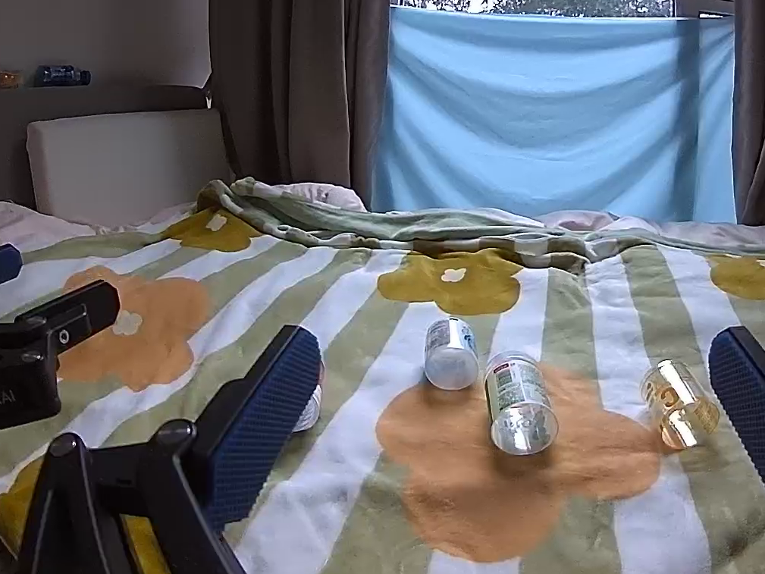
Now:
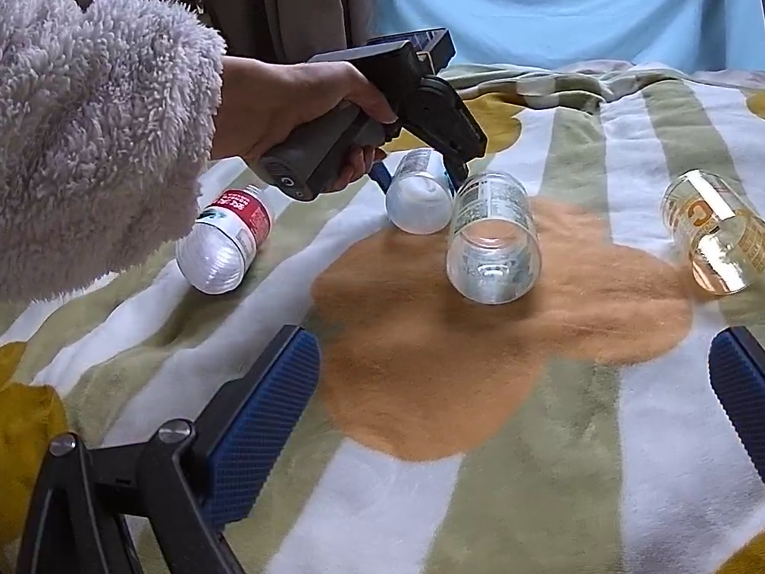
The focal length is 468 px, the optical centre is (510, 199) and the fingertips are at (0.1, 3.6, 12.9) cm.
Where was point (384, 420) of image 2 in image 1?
[458, 536]
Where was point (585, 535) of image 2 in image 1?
out of view
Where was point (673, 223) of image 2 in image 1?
[650, 398]
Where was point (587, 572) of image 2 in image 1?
out of view
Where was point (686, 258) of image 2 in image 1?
[657, 425]
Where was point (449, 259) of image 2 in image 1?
[493, 426]
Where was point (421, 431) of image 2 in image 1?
[486, 544]
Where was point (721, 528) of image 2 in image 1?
out of view
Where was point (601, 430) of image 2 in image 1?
[605, 540]
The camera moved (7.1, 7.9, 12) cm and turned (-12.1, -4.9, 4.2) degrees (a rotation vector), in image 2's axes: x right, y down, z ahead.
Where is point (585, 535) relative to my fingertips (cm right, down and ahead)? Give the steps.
In image 1: out of view, so can't triangulate
Estimated depth ≈ 13.9 cm
Right of the camera ≈ 2.8 cm
Down from the camera ≈ 12.5 cm
From the fingertips = (right, down, depth) − fingertips = (2.8, 12.5, 13.9) − (0.1, 3.6, 12.9) = (2.7, 8.9, 1.0) cm
Between the fingers? no
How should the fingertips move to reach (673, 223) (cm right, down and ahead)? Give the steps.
In image 1: (650, 398)
Lens distortion: too large to triangulate
Estimated depth ≈ 31.9 cm
Right of the camera ≈ 11.6 cm
Down from the camera ≈ 1.7 cm
From the fingertips = (right, down, depth) − fingertips = (11.6, 1.7, 31.9) − (0.1, 3.6, 12.9) = (11.5, -1.9, 19.0) cm
Between the fingers? no
